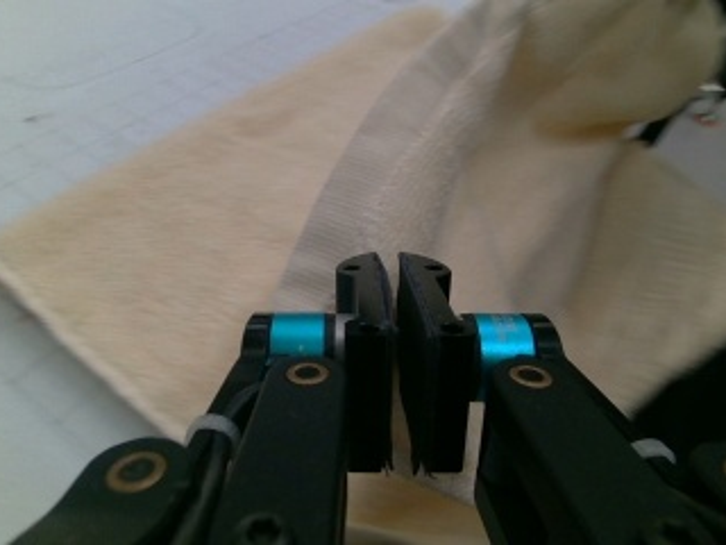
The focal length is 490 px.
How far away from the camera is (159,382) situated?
0.172 meters

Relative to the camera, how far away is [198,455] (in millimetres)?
58

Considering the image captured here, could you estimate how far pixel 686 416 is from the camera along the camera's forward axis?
248 mm

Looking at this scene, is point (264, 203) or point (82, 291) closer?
point (82, 291)

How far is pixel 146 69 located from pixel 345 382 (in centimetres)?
31.9

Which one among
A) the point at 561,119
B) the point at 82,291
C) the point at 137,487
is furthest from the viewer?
the point at 561,119

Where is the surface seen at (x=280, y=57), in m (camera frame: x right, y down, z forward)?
(-0.060, -0.154, 0.351)

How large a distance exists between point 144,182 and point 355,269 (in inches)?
6.84

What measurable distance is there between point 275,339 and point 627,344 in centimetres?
16.4

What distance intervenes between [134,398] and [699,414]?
25.6cm

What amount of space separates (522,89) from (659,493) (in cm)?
18.5

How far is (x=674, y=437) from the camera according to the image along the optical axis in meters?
0.241

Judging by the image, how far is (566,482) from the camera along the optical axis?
5.3 cm

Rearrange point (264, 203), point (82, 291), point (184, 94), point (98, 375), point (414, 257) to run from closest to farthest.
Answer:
point (414, 257) → point (98, 375) → point (82, 291) → point (264, 203) → point (184, 94)

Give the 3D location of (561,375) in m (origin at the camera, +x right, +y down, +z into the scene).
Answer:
(0.028, 0.015, 0.071)

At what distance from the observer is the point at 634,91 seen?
8.21 inches

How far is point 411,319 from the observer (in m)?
0.092

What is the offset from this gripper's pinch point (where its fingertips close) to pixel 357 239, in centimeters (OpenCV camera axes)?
(-0.6, -1.8, 4.8)

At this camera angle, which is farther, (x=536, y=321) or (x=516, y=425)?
(x=536, y=321)

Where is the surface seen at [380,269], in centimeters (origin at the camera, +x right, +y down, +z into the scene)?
(0.4, -0.1, 11.2)

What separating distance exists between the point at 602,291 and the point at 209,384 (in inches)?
6.38

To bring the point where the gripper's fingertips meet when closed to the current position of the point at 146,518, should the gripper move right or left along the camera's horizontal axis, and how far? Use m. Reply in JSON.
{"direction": "left", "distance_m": 0.026}

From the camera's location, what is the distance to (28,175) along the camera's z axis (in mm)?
231

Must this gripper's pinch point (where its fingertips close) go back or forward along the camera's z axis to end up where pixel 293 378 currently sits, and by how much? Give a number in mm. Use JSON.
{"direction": "back", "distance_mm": 44}

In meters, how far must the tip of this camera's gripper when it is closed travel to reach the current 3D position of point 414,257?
0.014

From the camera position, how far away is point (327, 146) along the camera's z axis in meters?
0.283

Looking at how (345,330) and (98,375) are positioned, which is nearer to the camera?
(345,330)
